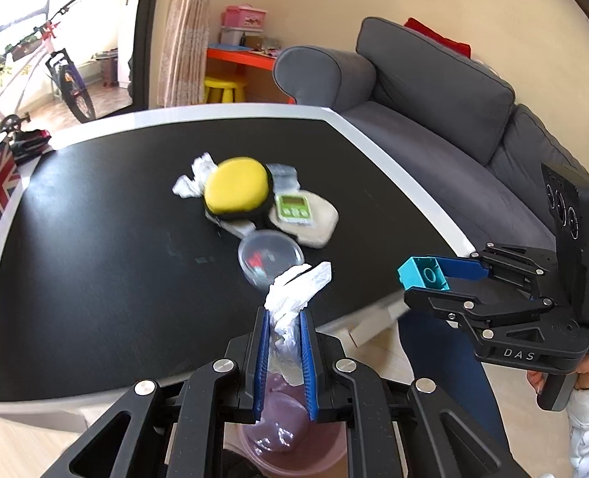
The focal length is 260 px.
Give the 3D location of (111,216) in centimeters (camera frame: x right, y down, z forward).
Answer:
(-21.2, -3.0, 24.4)

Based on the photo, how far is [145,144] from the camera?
355 millimetres

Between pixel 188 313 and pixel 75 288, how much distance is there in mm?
124

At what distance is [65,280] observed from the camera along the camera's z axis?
17.8cm

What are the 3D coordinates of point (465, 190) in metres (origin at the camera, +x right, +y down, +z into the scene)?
(0.497, -0.147, 0.617)

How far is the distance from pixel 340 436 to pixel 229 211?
0.437 metres

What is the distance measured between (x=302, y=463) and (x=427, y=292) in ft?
1.449

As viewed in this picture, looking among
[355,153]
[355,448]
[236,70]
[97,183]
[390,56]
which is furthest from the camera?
[236,70]

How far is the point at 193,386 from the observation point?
0.062 meters

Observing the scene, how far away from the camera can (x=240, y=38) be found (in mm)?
1177

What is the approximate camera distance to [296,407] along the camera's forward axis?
1.705ft

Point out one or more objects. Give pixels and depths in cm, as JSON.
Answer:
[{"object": "crumpled white tissue", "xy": [296, 290], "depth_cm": 12.0}, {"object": "teal block", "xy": [421, 274], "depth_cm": 17.4}, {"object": "yellow case", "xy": [238, 188], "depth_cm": 25.1}, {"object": "pink bin", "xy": [294, 443], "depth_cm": 45.9}]

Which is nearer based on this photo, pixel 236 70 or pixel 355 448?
pixel 355 448

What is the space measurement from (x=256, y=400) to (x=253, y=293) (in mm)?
166

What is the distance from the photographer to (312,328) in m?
0.097

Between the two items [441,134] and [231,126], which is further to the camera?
[441,134]

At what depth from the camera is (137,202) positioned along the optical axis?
0.882 feet

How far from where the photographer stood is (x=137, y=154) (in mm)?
334
